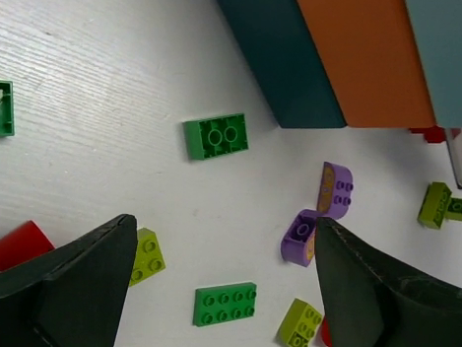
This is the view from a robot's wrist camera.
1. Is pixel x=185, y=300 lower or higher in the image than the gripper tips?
Lower
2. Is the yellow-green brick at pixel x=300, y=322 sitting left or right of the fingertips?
Right
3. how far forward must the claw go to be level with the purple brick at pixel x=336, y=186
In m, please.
0.179 m
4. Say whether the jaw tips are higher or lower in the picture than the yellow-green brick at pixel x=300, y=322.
Higher
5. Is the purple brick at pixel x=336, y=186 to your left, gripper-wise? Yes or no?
No
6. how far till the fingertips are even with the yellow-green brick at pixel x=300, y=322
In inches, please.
2.4 in
